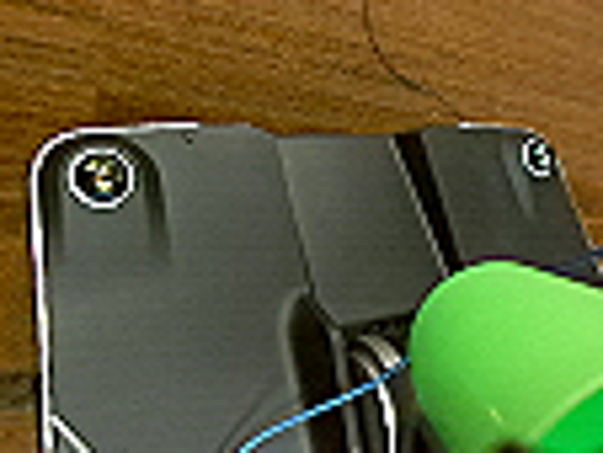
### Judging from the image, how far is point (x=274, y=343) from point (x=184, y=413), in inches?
That's roughly 3.6 inches.

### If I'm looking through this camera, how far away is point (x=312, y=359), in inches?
Its depth is about 17.1 inches.

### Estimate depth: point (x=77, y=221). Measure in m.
About 0.429 metres from the camera.

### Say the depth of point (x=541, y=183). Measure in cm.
The camera is 63.1 centimetres from point (x=541, y=183).

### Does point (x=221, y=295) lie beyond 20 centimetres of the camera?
yes

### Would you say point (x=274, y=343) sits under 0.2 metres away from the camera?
no

